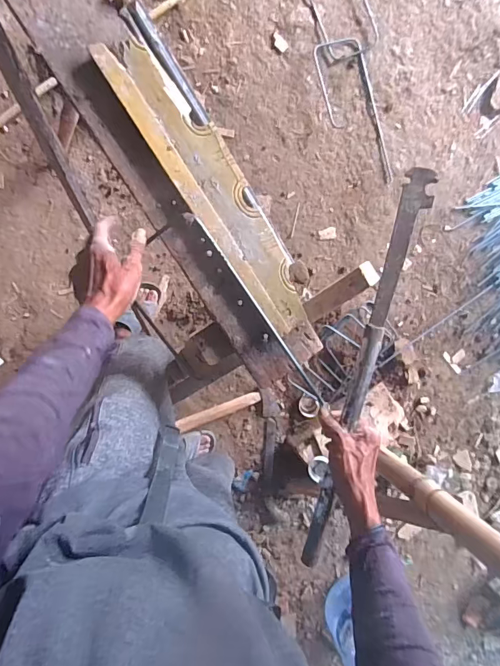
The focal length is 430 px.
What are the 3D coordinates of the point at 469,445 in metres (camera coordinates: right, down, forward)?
(0.879, 0.450, 1.701)

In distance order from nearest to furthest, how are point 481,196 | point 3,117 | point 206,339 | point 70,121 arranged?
point 206,339
point 70,121
point 3,117
point 481,196

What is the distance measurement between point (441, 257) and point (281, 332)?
1.169 metres

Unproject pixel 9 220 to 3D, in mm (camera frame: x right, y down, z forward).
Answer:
(-738, -345, 1306)

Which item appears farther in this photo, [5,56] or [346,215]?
[346,215]

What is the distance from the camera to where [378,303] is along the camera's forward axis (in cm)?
58.5

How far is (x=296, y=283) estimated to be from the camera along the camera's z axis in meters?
0.638

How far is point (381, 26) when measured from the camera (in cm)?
136.3

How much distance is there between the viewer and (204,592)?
316 millimetres

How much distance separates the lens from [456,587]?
1.870 meters

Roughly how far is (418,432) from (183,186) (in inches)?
55.83

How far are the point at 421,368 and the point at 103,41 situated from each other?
4.619ft

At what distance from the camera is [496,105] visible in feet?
4.923

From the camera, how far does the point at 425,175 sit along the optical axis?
57.2 cm

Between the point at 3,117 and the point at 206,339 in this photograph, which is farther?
the point at 3,117

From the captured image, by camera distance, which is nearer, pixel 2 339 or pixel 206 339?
pixel 206 339

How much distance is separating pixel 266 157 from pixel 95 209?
29.13 inches

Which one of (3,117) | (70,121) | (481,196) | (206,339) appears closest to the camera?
(206,339)

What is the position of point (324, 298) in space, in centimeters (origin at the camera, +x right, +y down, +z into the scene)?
(11.8, -5.4, 67.6)

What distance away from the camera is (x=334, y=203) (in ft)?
4.668

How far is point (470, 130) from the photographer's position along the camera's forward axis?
149.5cm

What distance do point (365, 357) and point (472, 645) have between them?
2048 millimetres

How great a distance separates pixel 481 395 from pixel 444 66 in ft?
3.900
